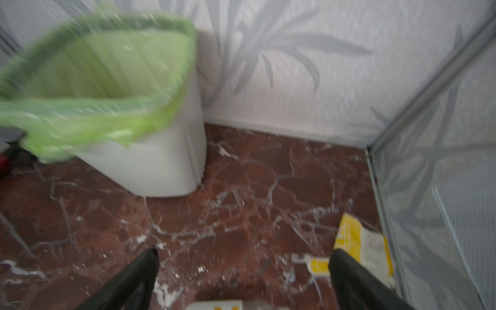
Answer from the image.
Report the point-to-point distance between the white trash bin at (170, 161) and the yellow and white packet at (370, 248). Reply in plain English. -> 17.7 inches or so.
